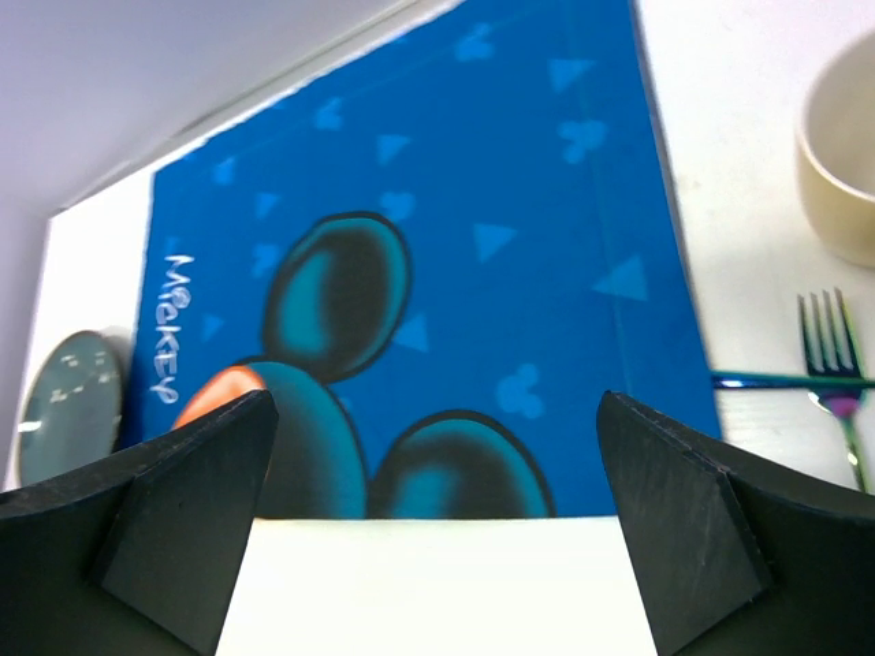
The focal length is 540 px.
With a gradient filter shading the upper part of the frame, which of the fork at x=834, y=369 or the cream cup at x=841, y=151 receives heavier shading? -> the cream cup
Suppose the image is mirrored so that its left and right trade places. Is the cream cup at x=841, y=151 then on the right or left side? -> left
